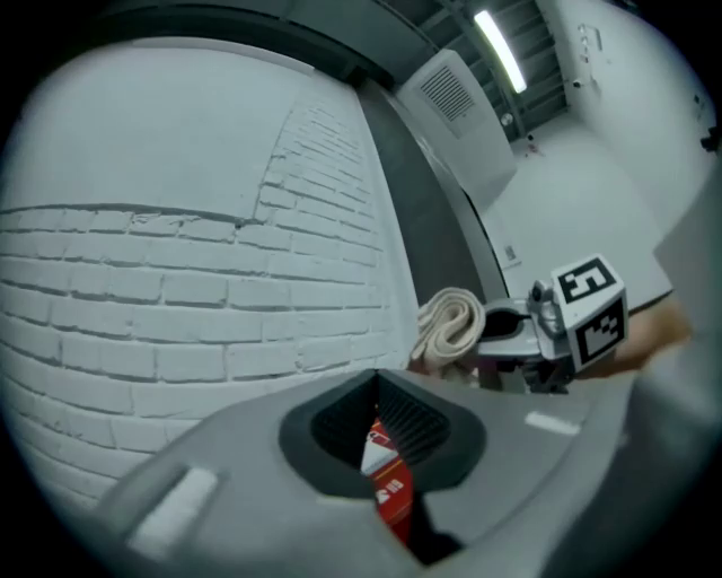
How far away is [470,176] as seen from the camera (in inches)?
78.21

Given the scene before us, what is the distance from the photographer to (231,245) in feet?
0.922

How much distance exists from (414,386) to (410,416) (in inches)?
0.60

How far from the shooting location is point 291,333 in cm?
30.8

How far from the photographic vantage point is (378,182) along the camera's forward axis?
0.650 metres

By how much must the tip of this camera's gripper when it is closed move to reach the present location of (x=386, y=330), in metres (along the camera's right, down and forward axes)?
(0.050, 0.066, 0.343)

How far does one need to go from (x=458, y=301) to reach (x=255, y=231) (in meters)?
0.389

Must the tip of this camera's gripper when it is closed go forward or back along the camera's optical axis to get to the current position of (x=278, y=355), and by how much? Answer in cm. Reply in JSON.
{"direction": "forward", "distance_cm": 17.0}

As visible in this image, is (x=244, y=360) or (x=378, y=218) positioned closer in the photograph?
(x=244, y=360)

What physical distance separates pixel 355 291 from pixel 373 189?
0.460 meters

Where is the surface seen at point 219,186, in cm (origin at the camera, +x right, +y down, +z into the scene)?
(-32.9, -22.5, 28.0)

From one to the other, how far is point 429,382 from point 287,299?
1.011 ft

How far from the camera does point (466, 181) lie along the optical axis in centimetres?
209.1

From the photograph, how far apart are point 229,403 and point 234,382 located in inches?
1.50

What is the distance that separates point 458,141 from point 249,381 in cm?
261.7

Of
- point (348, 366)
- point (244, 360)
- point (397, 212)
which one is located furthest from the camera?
point (397, 212)

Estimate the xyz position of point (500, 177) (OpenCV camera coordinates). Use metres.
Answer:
(1.954, -1.576, 1.818)

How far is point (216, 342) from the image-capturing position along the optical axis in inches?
8.76

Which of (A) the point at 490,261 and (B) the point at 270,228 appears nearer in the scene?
(B) the point at 270,228

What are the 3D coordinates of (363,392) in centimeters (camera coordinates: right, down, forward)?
(-0.1, 6.1, 8.9)

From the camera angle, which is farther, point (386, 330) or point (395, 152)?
point (395, 152)

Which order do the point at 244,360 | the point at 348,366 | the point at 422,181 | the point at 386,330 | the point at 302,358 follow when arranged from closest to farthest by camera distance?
the point at 244,360, the point at 302,358, the point at 348,366, the point at 386,330, the point at 422,181

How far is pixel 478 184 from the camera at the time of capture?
208.9 centimetres

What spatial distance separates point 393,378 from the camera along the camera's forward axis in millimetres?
93

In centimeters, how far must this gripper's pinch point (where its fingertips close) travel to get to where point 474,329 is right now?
10.3

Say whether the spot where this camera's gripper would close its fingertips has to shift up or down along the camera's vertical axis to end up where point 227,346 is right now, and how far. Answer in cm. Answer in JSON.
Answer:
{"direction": "down", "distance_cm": 4.8}

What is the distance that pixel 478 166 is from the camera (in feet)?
5.812
